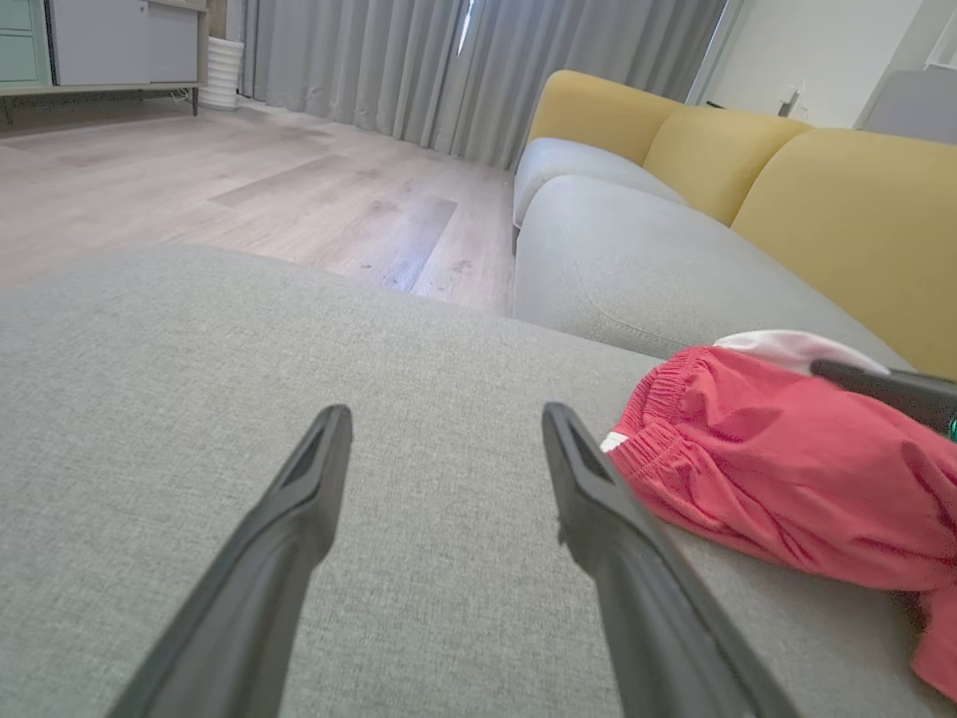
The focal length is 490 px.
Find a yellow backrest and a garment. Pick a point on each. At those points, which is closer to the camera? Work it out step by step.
Yellow backrest: at (897, 217), depth ≈ 87.0 cm
Garment: at (769, 460), depth ≈ 20.7 cm
Compare the depths: 20.7 < 87.0
Closer to the camera: garment
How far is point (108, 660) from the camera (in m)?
0.138
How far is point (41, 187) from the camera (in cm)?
130.6
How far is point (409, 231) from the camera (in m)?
1.749
